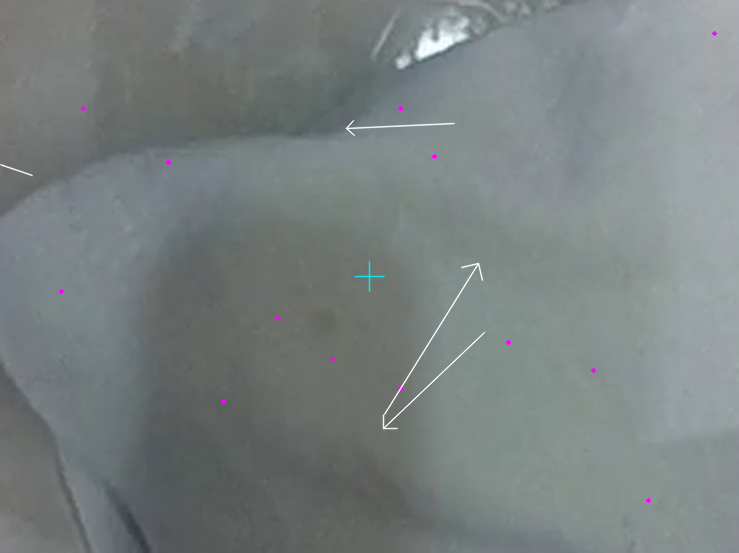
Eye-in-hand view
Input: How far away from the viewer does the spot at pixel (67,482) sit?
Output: about 140 millimeters
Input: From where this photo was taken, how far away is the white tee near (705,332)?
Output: about 133 millimeters
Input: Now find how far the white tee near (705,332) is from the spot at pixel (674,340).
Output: about 5 millimeters
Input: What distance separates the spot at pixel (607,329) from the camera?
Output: about 133 millimeters
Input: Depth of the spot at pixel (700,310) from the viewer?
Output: about 133 millimeters
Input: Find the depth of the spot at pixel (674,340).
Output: about 133 millimeters
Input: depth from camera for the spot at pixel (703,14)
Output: about 131 millimeters
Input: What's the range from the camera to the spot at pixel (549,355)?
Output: about 134 millimeters
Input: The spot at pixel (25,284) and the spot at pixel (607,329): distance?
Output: about 91 millimeters
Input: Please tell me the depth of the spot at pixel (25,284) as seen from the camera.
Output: about 135 millimeters
